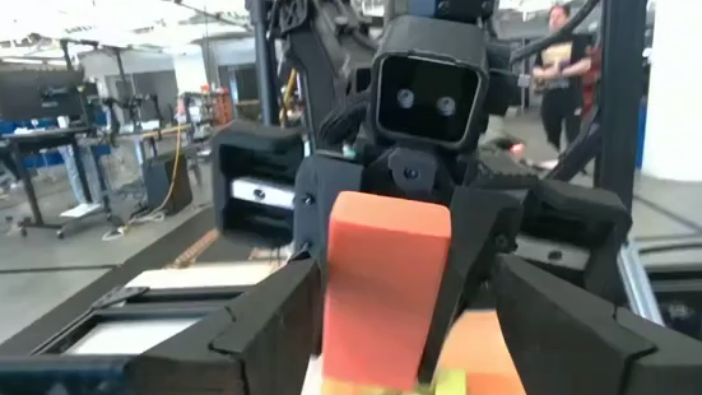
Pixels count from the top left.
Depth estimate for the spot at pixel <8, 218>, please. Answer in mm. 4211 mm
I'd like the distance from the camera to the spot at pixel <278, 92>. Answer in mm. 1019 mm
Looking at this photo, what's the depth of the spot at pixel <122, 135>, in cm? 446.6 cm
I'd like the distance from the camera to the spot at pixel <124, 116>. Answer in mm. 4743 mm
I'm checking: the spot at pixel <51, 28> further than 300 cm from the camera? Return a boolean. true
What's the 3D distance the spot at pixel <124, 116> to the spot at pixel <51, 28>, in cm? 131.7 cm
